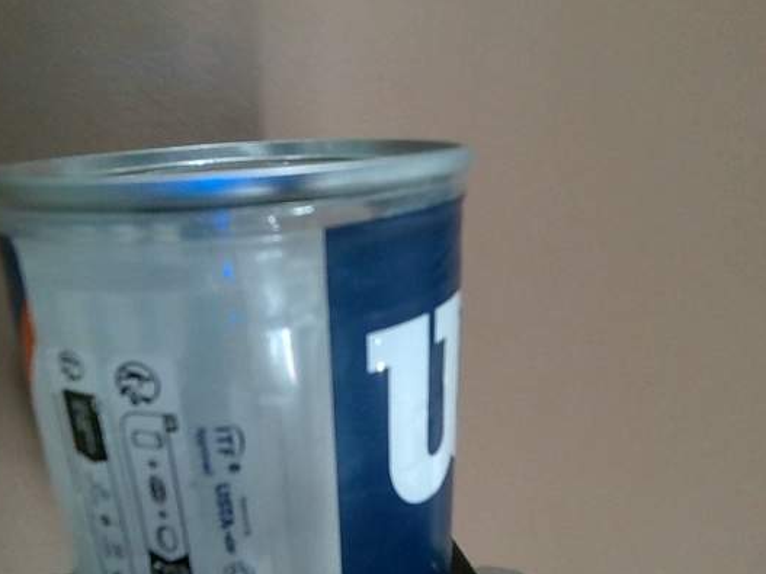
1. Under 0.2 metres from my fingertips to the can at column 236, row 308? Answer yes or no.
yes
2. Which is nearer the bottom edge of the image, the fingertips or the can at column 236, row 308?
the fingertips
